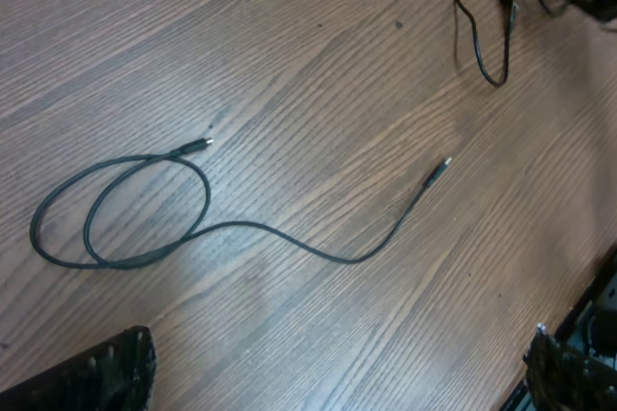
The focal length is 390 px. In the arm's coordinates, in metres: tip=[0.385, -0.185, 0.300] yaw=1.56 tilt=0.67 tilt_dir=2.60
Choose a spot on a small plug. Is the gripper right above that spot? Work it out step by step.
Small plug: at (444, 165)
Going straight down, the gripper lands at: (229, 278)
Gap right in the picture ≈ 0.252 m
Gap up in the picture ≈ 0.137 m
Picture right, in the arm's axes = (cos(yaw), sin(yaw)) = (cos(1.56), sin(1.56)) = (0.011, 1.000)
Picture up, in the arm's axes = (-sin(yaw), cos(yaw)) = (-1.000, 0.011)
Move = gap right × picture right + gap up × picture up = 0.252 × (0.011, 1.000) + 0.137 × (-1.000, 0.011) = (-0.134, 0.254) m
Goal = tip + move = (0.385, -0.185) + (-0.134, 0.254) = (0.251, 0.069) m
Distance to move = √((-0.134)² + 0.254²) = 0.287 m
Lined up (within 0.02 m)? 0.287 ≥ 0.02, so no
